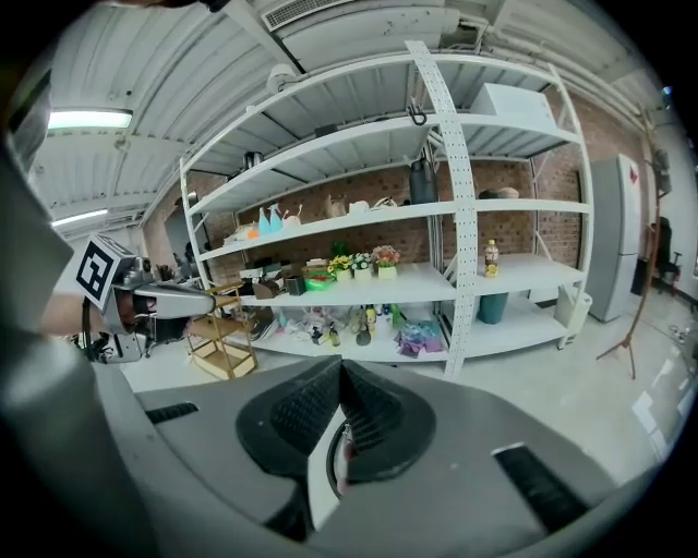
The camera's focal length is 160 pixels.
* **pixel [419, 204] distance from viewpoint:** 28 in.
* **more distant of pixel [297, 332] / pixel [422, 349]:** Pixel [297, 332].
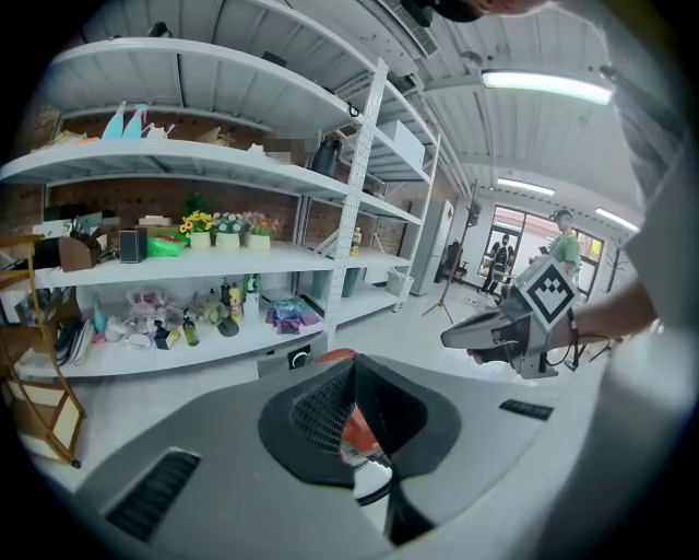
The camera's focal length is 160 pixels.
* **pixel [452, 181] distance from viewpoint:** 132 in.
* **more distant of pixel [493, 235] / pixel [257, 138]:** Pixel [493, 235].
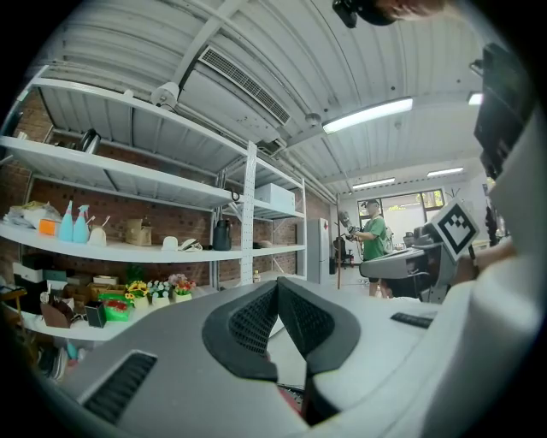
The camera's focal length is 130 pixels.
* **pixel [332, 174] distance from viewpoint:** 139 in.
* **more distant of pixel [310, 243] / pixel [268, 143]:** Pixel [310, 243].
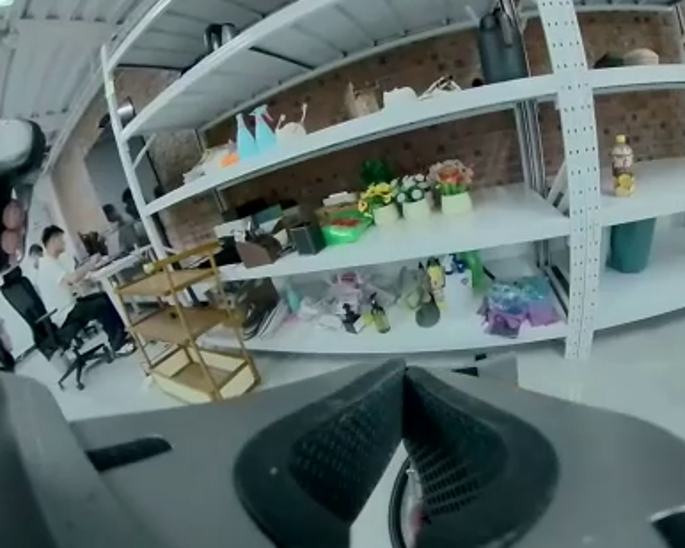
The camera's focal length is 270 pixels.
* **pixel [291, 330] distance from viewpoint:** 58 in.
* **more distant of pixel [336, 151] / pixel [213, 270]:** Pixel [336, 151].
